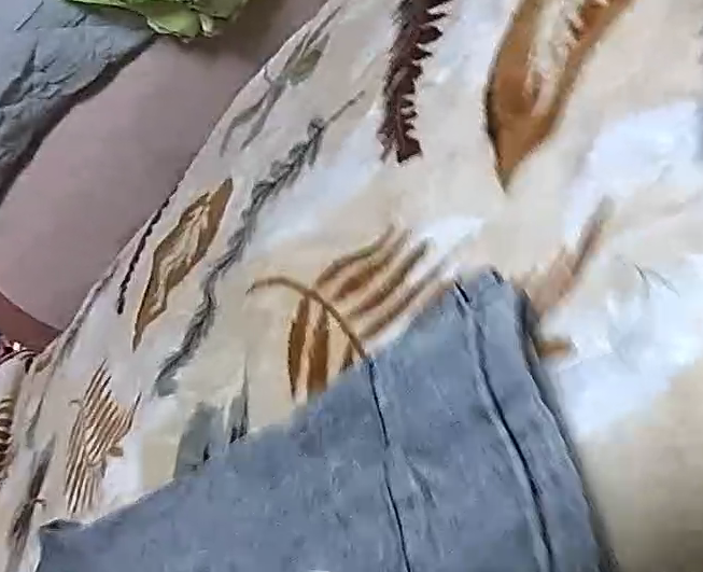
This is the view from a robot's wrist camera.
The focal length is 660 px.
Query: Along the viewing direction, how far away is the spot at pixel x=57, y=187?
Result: about 75.7 centimeters
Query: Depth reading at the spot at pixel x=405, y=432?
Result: about 23.9 centimeters
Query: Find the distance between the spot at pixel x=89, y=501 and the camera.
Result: about 47.5 centimeters
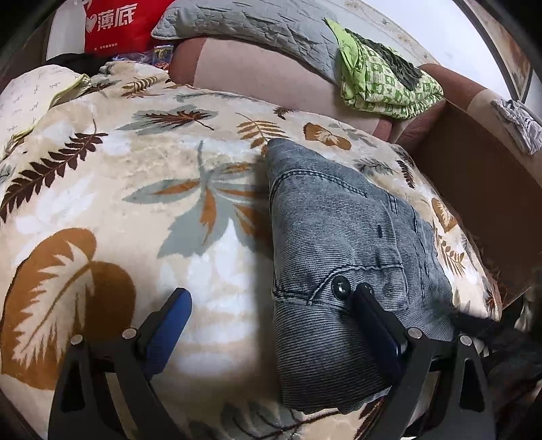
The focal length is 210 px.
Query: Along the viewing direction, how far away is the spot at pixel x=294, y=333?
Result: about 9.6 centimeters
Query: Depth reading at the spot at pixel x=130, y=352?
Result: about 5.5 centimeters
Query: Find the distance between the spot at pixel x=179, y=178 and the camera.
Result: about 18.3 centimeters
